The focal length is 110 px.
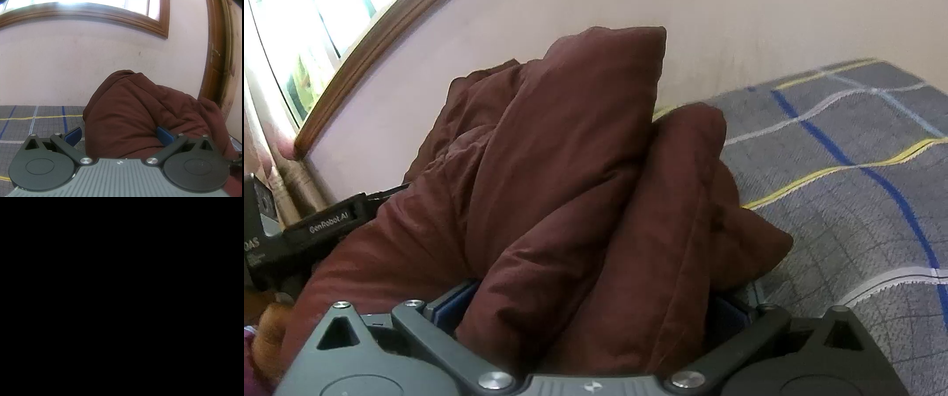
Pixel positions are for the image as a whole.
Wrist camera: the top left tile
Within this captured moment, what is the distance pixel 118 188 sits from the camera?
3.9 centimetres

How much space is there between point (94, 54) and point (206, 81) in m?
0.946

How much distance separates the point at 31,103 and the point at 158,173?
484 millimetres

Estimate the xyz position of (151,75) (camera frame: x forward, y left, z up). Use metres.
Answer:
(0.524, -0.160, 0.121)

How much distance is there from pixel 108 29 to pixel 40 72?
30.2cm

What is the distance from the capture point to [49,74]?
0.354 metres

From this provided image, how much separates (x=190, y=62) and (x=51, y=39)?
2.569ft

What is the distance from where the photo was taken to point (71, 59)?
368 millimetres

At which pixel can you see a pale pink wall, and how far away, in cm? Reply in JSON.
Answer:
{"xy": [75, 68], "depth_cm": 38.5}

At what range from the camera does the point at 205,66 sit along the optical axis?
73.2 cm

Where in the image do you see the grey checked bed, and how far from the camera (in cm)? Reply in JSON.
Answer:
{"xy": [38, 121], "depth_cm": 27.7}

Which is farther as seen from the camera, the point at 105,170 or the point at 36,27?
the point at 36,27

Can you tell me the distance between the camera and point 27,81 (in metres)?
0.325

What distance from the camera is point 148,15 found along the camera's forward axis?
44.9 cm

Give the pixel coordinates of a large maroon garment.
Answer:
(136,115)

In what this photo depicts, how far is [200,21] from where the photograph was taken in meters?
0.548

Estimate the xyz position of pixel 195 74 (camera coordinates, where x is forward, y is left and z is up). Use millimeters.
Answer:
(686, -567, 192)

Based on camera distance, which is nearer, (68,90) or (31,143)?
(31,143)

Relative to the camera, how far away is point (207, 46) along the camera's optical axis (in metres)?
0.674

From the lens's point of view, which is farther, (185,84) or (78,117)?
(185,84)
